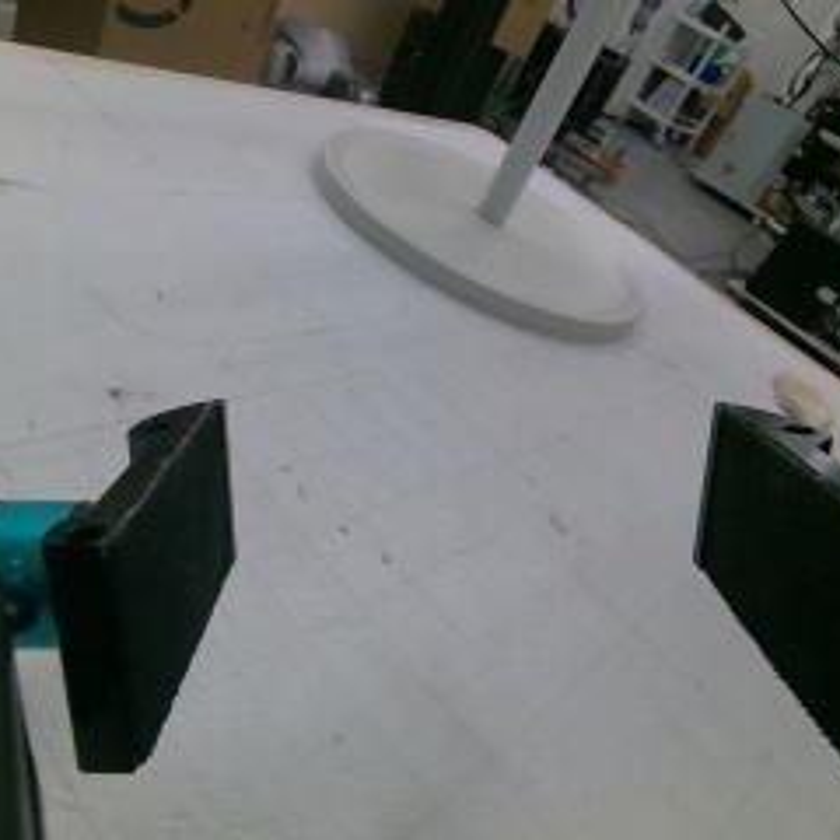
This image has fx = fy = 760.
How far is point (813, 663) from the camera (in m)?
0.080
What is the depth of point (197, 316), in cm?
26.1
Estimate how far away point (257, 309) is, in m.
0.281
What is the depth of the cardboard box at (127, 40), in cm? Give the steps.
True span ≈ 57.5 cm
Edges: (15, 40), (267, 40)
Span in pixels = 267 - 15 = 252 px
Distance = focal length · true span / span in pixels = 760 · 57.5 / 252 = 173.4 cm
